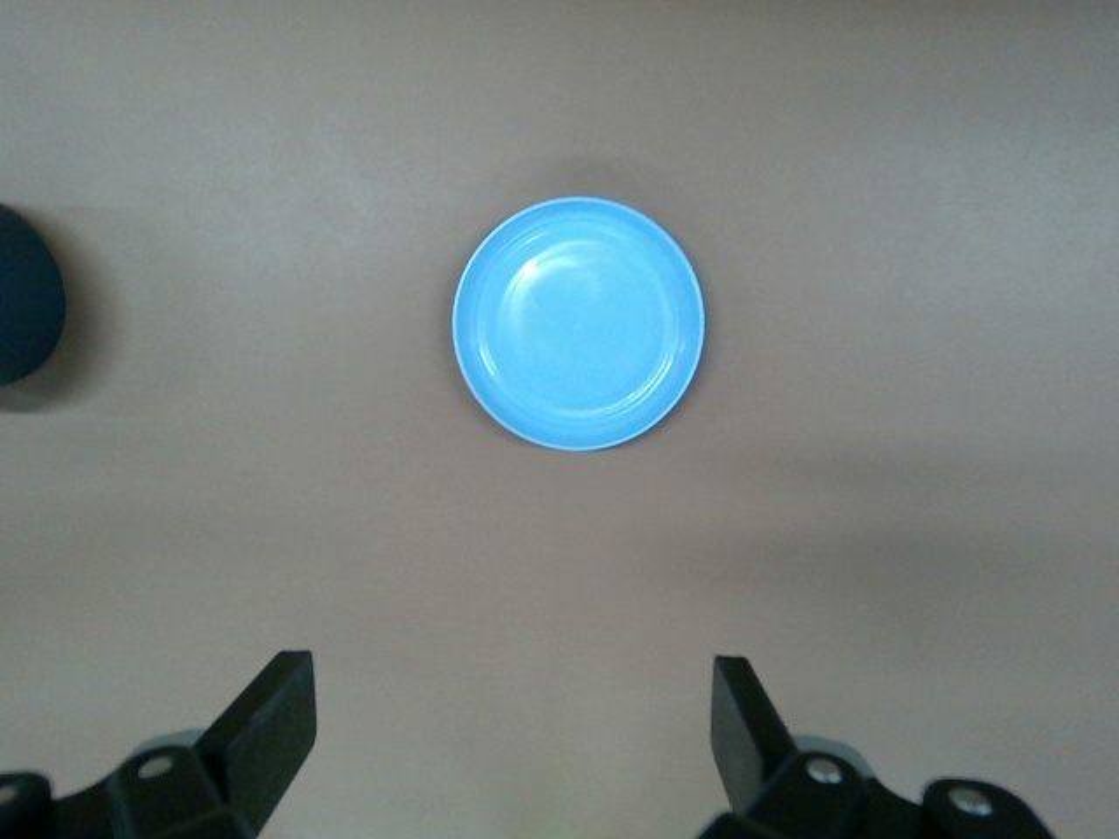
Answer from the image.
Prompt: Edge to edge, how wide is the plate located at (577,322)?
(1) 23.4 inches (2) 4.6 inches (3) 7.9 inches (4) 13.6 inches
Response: (3) 7.9 inches

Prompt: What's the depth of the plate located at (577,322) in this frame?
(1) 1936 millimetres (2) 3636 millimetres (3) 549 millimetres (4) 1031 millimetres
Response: (3) 549 millimetres

